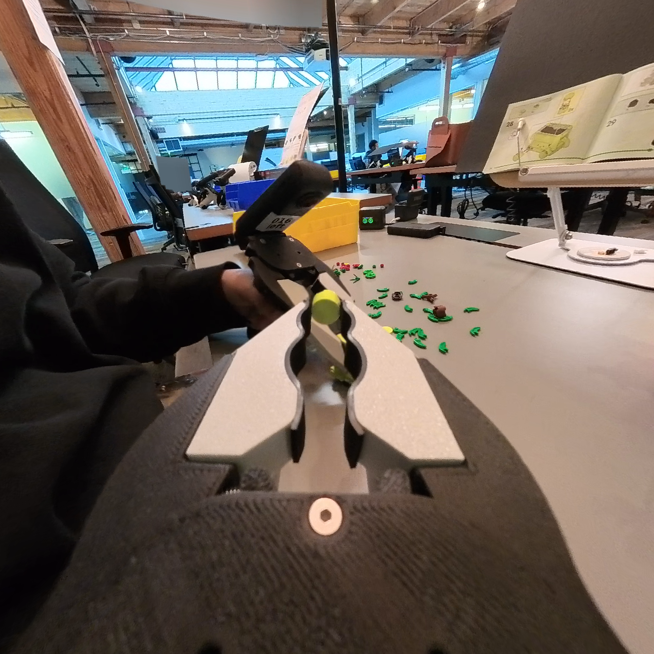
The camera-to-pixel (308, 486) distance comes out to 18.1 cm.
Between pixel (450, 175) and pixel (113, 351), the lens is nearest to pixel (113, 351).
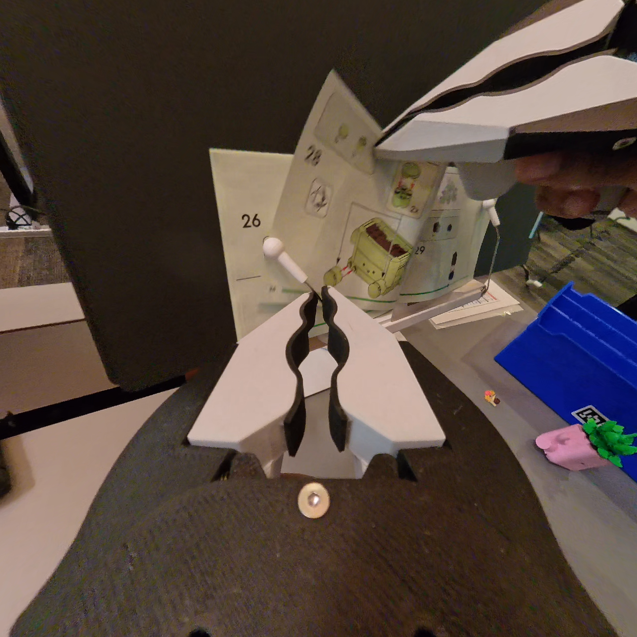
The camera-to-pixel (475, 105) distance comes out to 11.8 cm.
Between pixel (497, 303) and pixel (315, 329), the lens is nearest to pixel (315, 329).
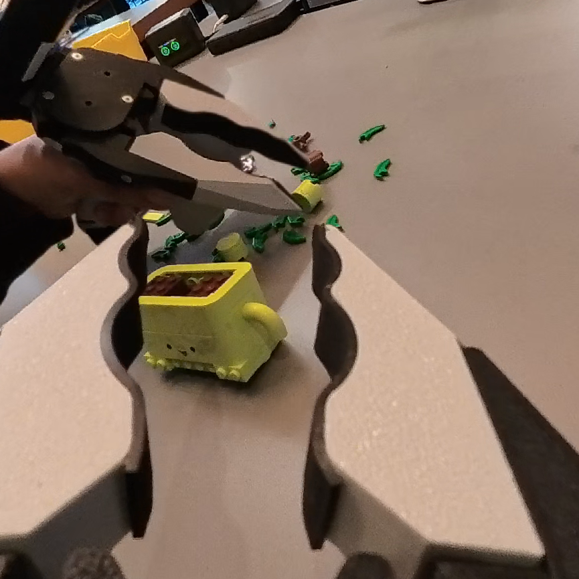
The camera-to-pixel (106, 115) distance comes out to 27.9 cm.
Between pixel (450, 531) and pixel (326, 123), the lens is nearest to pixel (450, 531).
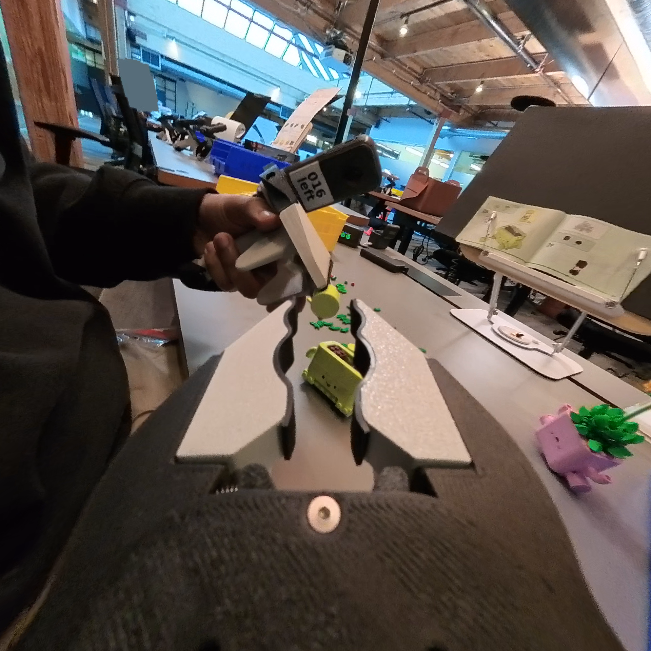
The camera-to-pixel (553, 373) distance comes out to 46.7 cm.
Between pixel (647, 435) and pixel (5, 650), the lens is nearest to pixel (5, 650).
